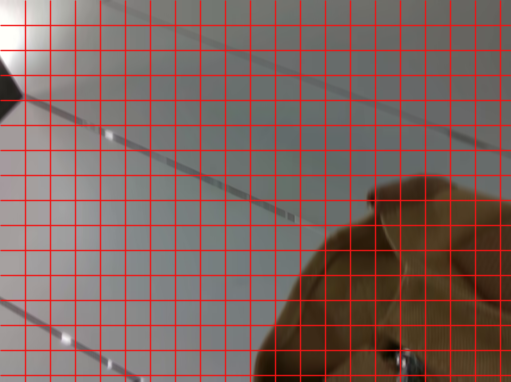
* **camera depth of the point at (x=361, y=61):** 60.7 cm
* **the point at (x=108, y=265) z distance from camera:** 89.2 cm
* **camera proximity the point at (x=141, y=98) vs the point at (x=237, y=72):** the point at (x=237, y=72)
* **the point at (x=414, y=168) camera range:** 69.6 cm
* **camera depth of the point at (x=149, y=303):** 86.1 cm
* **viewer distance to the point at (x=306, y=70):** 65.6 cm
